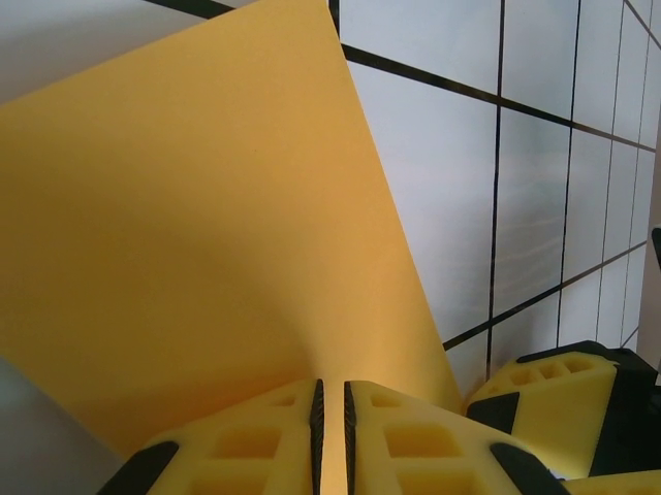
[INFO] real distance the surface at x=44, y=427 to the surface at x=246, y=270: 45 mm.
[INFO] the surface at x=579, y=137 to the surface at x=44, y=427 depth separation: 187 mm.
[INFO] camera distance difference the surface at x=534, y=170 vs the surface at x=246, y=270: 120 mm.
